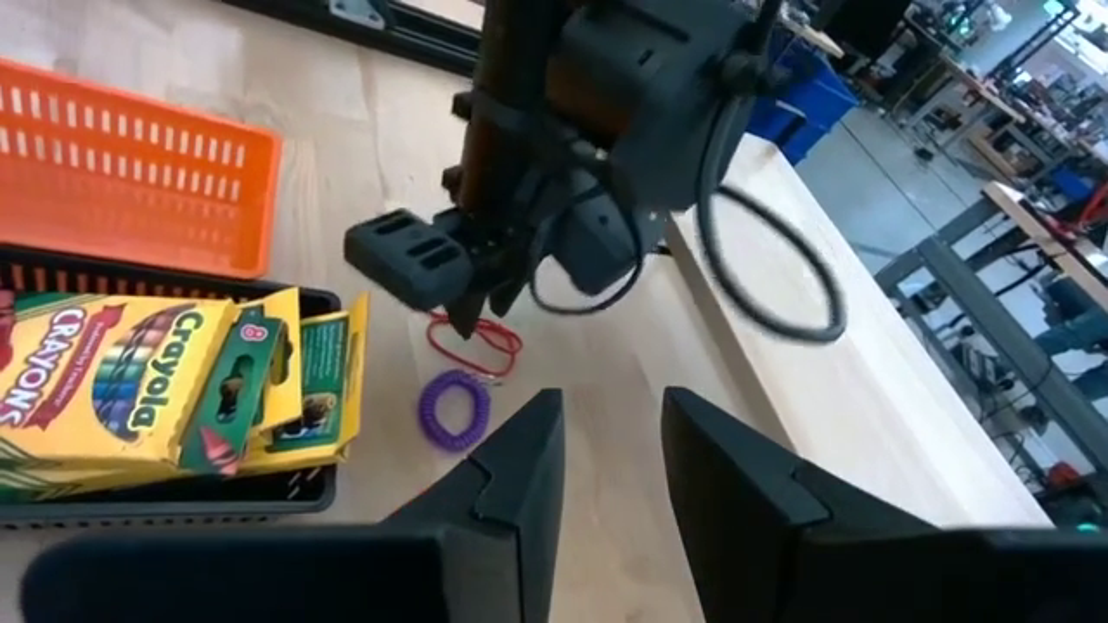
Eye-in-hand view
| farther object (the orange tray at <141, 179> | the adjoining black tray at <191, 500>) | the orange tray |
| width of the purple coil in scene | 4.3 centimetres |
